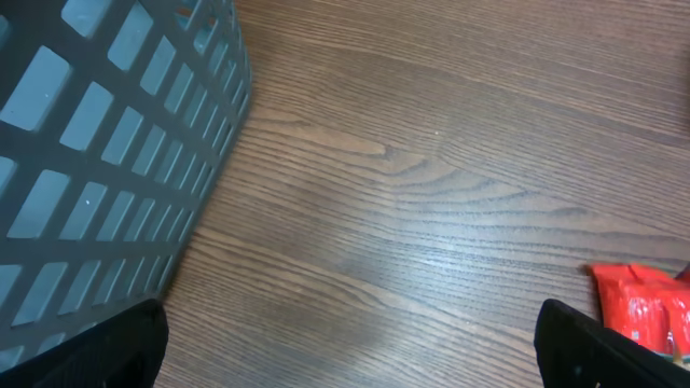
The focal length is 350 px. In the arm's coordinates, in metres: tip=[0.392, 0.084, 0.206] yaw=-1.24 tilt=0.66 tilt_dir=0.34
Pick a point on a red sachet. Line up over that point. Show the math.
Red sachet: at (642, 307)
Where the gripper would land: (346, 284)
Offset right in the picture: about 0.224 m
Offset up in the picture: about -0.013 m
Picture right, in the arm's axes = (cos(yaw), sin(yaw)) = (cos(-1.24), sin(-1.24)) = (0.325, -0.946)
Picture up, in the arm's axes = (-sin(yaw), cos(yaw)) = (0.946, 0.325)
Move = offset right * picture right + offset up * picture up = 0.224 * (0.325, -0.946) + (-0.013) * (0.946, 0.325) = (0.061, -0.216) m
Goal = tip + move = (0.392, 0.084) + (0.061, -0.216) = (0.453, -0.132) m
Distance to move = sqrt(0.061^2 + (-0.216)^2) = 0.224 m
Lined up before the move (within 0.02 m)? 0.224 >= 0.02, so no
